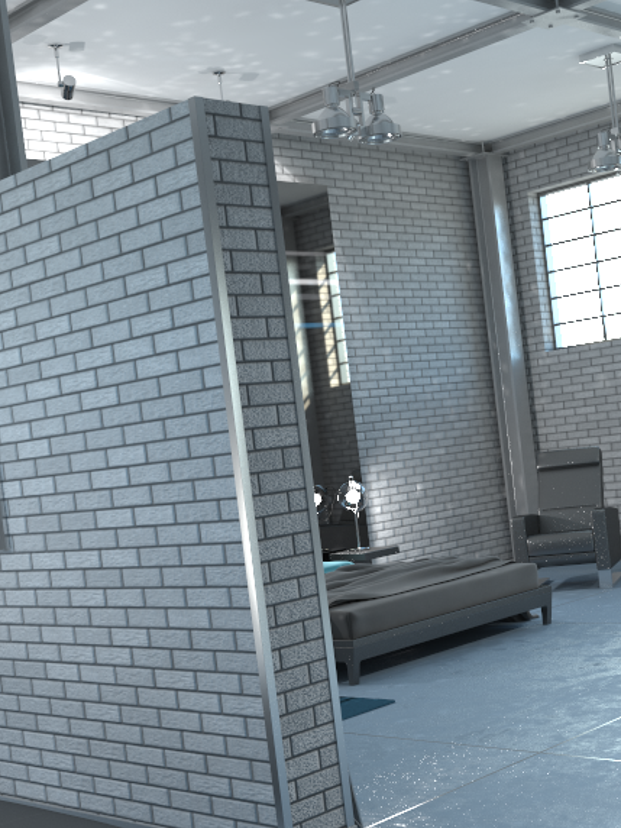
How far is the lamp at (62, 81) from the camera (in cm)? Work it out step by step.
Edge pixels: (60, 42), (64, 100)
Real size ≈ 35.6 cm
Apparent size = sqrt((64 - 60)^2 + (100 - 42)^2) = 58 px
Focal length ≈ 1280 px
Distance = focal length * real size / apparent size = 1280 * 35.6 / 58 = 785.7 cm
